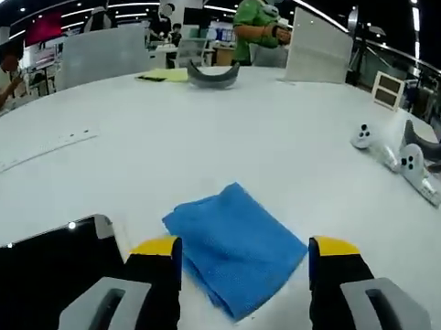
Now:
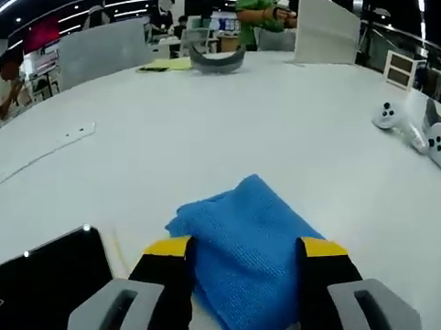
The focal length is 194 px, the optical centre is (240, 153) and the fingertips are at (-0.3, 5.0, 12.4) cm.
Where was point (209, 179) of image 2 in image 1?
[201, 183]
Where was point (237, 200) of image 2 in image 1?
[221, 204]
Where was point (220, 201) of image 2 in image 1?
[207, 204]
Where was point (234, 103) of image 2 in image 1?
[226, 118]
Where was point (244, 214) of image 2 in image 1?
[228, 216]
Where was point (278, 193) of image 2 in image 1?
[257, 199]
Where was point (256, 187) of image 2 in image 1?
[237, 194]
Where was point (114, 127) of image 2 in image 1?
[118, 132]
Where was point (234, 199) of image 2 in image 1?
[219, 203]
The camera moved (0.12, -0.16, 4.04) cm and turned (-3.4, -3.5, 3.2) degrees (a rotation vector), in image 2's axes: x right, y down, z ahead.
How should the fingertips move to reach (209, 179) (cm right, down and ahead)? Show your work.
Match in image 1: (201, 183)
Lens distortion: small
Corrected for the turn = (201, 183) rotated by (3.4, 3.5, -3.2) degrees = (215, 173)
Disparity in x = 215 - 209 = 6 px, too small to triangulate
Depth ~ 17.9 cm
Right of the camera = (x - centre x) * depth / focal length = (209 - 240) * 17.9 / 194 = -2.9 cm
Down from the camera = (y - centre y) * depth / focal length = (179 - 153) * 17.9 / 194 = 2.4 cm
From the fingertips = (right, down, depth) - fingertips = (-2.9, 2.4, 17.9) - (-0.3, 5.0, 12.4) = (-2.6, -2.6, 5.5) cm
Between the fingers? no
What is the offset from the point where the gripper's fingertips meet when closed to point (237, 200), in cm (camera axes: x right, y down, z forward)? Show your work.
Match in image 1: (221, 204)
Lens distortion: small
Corrected for the turn = (221, 204) rotated by (3.4, 3.5, -3.2) degrees = (236, 192)
Disparity in y = 192 - 200 = -8 px, too small to triangulate
Depth ~ 14.3 cm
Right of the camera = (x - centre x) * depth / focal length = (237 - 240) * 14.3 / 194 = -0.2 cm
Down from the camera = (y - centre y) * depth / focal length = (200 - 153) * 14.3 / 194 = 3.5 cm
From the fingertips = (right, down, depth) - fingertips = (-0.2, 3.5, 14.3) - (-0.3, 5.0, 12.4) = (0.1, -1.5, 1.9) cm
Between the fingers? no
